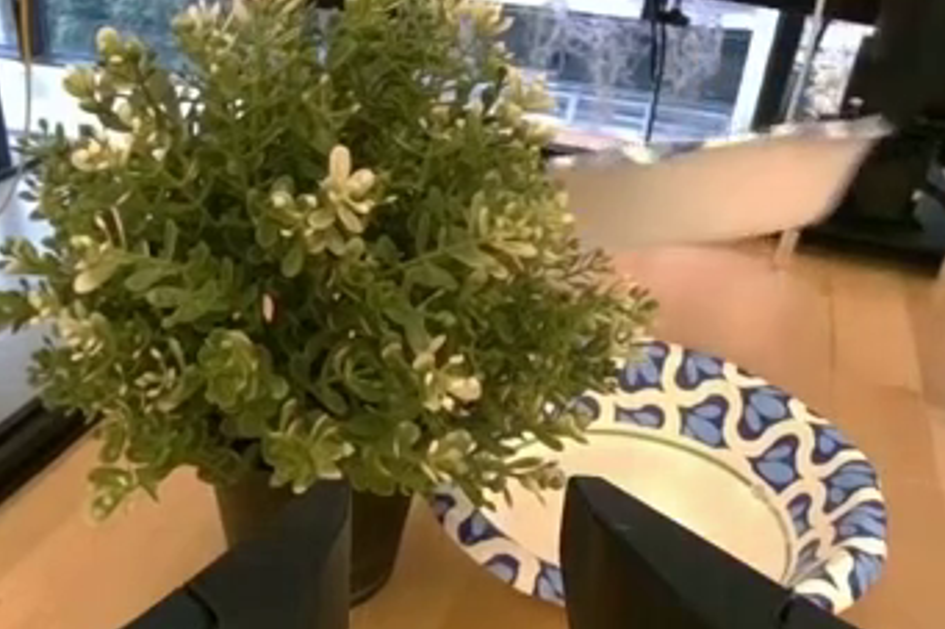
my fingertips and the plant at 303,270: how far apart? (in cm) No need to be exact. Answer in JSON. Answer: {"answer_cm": 13}
